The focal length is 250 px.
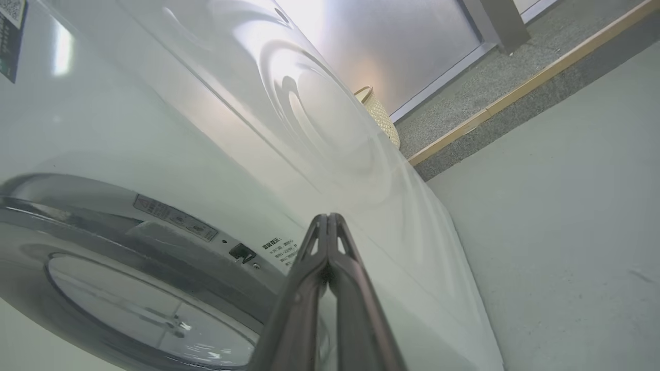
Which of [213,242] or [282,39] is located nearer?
[213,242]

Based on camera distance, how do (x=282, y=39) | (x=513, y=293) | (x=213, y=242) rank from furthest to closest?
1. (x=513, y=293)
2. (x=282, y=39)
3. (x=213, y=242)

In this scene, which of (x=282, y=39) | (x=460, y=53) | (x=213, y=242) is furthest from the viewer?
(x=460, y=53)

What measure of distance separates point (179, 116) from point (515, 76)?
926 millimetres

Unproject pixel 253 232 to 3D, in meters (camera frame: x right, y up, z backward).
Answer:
(-0.060, -0.039, -0.203)

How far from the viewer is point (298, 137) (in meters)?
0.276

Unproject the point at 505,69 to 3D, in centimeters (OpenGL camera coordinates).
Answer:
(57.3, 36.9, -79.5)

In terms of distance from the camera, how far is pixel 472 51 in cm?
95.8

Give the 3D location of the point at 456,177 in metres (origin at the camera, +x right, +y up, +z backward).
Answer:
(0.415, 0.021, -0.815)

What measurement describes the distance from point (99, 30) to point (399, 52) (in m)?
1.022

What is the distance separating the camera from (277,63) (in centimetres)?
33.8

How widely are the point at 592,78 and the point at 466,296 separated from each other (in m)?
0.733

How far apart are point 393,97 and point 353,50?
0.828 ft

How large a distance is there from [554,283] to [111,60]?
679mm

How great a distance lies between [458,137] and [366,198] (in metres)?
0.639

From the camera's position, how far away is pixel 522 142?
720 mm

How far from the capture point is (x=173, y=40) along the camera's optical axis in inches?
8.03

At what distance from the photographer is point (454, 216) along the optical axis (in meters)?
0.712

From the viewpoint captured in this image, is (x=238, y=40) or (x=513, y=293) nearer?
(x=238, y=40)

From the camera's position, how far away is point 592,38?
613mm

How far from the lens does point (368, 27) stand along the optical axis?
0.945m

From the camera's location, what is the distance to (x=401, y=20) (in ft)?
3.036
